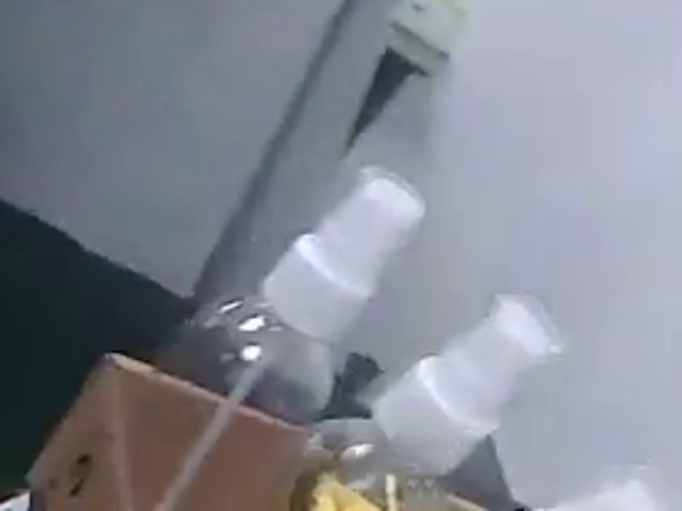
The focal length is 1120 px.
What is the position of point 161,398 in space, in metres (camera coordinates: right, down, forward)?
(-0.051, 0.041, 0.317)

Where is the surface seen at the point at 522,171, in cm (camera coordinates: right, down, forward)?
(25.3, -11.8, 166.8)

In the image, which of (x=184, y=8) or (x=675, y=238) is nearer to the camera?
(x=184, y=8)

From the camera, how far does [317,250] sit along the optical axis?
0.28 meters

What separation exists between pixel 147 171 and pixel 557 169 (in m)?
1.01

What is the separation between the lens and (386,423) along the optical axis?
27.0 centimetres

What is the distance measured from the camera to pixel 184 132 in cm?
67.8

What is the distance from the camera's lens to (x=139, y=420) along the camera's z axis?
0.32m

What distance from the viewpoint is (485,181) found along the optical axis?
5.713 ft

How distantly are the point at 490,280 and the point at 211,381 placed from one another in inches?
53.76

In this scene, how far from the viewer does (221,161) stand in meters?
0.69

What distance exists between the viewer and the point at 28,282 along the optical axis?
432 mm

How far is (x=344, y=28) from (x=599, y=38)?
98.8 centimetres

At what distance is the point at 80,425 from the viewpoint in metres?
0.32

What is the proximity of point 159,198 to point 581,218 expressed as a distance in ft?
3.05

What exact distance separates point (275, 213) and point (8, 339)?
0.34 meters

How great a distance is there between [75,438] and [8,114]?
347 mm

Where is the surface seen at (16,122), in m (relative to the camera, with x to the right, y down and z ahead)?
(-0.184, -0.077, 0.627)

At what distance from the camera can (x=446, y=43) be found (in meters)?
2.02
